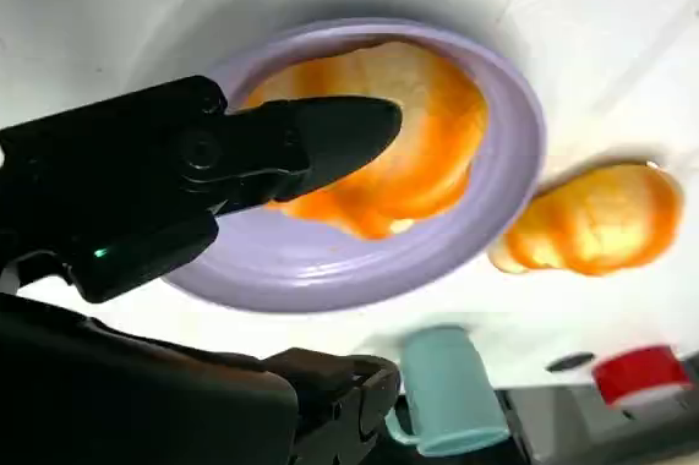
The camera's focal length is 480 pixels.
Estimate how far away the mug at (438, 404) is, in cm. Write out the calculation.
True size ≈ 11.2 cm
Endpoints: (411, 335), (458, 453)
Size in the image = √((458 - 411)² + (453 - 335)²) = 127 px
Depth = focal length · true size / size in the image = 480 · 11.2 / 127 = 42.3 cm
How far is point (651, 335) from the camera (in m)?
0.536
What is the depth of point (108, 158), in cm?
7.5
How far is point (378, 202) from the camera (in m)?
0.195
